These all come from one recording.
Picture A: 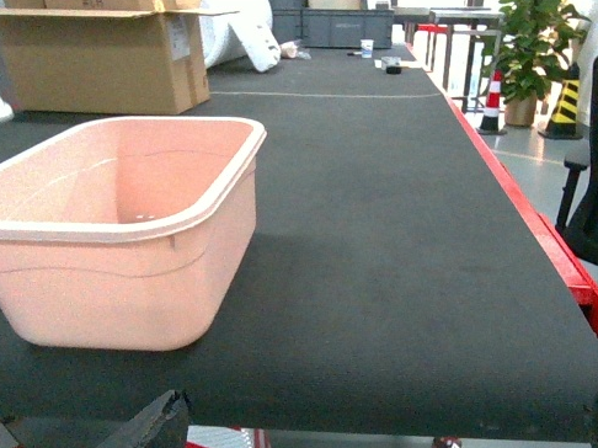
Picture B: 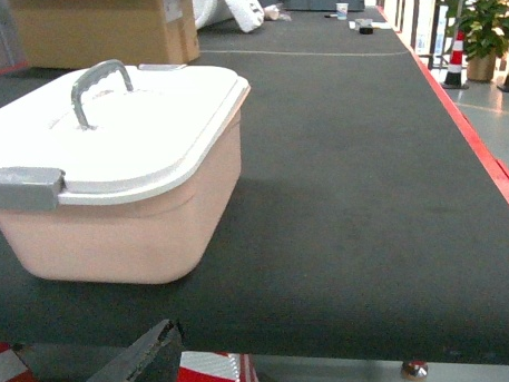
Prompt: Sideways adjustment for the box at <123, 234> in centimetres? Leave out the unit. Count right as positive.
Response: -19.6

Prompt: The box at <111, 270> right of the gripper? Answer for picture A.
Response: no

